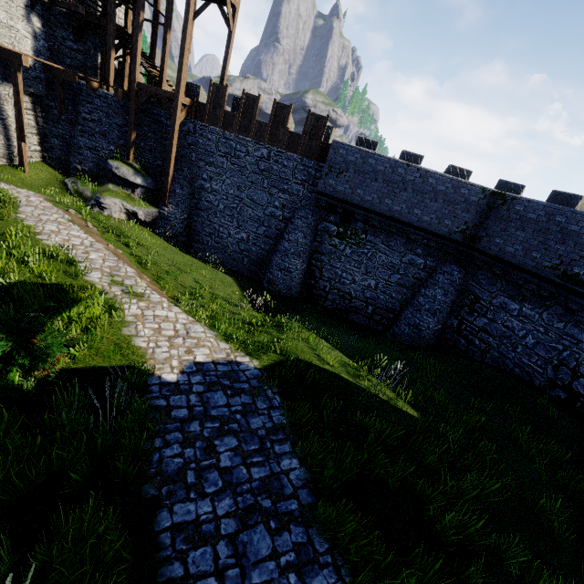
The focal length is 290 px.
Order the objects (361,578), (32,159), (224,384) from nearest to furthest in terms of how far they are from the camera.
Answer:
1. (361,578)
2. (224,384)
3. (32,159)

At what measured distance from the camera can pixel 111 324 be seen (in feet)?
24.8

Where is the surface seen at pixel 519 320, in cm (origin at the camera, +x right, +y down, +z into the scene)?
(985, 124, 1263)

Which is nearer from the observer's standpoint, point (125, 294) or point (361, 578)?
point (361, 578)

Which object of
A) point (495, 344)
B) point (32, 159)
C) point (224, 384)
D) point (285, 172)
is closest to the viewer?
point (224, 384)

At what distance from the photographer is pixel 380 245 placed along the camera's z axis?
16.1 meters

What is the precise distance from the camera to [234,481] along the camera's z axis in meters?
5.02

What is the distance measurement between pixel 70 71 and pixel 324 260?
18312mm

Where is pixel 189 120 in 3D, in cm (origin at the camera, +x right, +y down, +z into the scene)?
(-611, -1018, 1738)

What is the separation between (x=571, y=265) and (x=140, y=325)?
15.0m

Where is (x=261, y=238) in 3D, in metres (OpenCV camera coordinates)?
(-1.91, -3.33, 18.22)

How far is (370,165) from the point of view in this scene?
14.6 metres

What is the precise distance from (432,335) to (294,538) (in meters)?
12.9

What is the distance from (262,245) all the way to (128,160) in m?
9.83

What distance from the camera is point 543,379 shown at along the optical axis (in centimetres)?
1181

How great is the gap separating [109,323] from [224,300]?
6159mm

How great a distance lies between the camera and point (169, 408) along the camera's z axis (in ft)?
19.3

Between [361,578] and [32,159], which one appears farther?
[32,159]

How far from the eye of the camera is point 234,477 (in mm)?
5062

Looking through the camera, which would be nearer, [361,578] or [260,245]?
[361,578]

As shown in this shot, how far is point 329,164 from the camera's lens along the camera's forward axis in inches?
598

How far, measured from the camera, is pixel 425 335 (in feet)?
49.2

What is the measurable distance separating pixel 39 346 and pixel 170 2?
67.9ft
